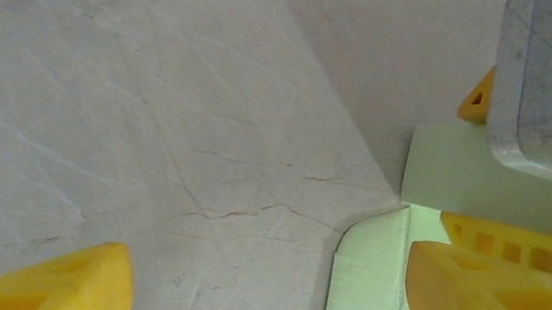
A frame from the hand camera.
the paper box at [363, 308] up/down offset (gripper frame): 10.6 centimeters down
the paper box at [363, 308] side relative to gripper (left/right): right
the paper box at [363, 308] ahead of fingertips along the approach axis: 7.4 centimeters
